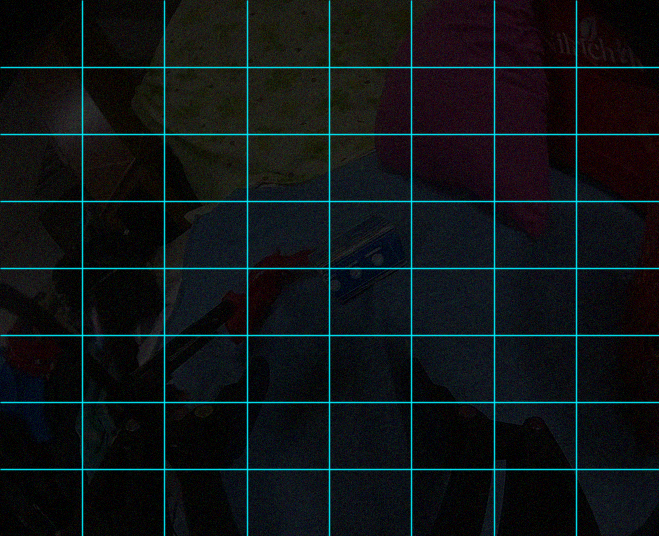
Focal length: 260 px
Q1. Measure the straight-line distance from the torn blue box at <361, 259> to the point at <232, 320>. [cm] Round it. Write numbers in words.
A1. nineteen centimetres

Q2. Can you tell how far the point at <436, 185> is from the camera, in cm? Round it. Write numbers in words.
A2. thirty-two centimetres

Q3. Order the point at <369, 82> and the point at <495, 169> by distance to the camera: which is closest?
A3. the point at <495, 169>

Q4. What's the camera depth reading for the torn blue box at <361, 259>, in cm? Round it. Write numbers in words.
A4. twenty-four centimetres

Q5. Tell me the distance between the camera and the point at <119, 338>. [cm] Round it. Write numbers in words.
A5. fifteen centimetres

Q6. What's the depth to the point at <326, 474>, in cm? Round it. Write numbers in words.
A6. fourteen centimetres

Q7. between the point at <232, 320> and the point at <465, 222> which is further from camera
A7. the point at <232, 320>

